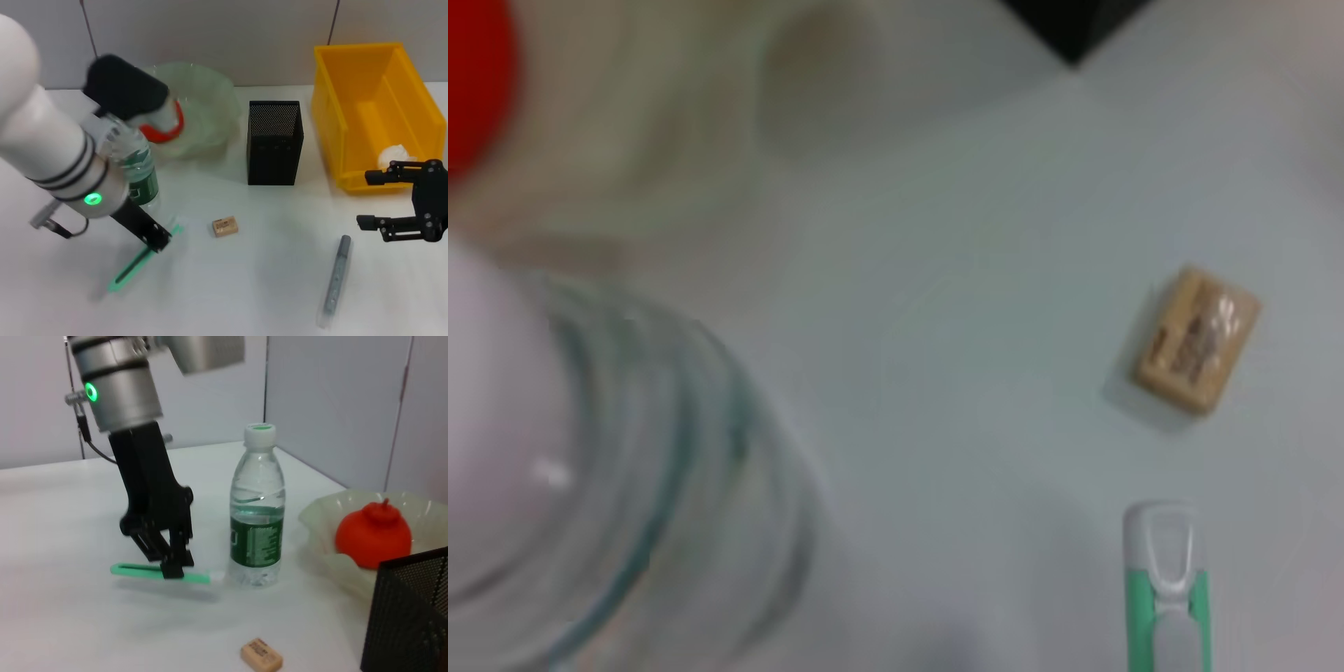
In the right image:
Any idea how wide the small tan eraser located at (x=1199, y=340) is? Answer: 2.3cm.
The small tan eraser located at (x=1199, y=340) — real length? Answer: 3.6cm.
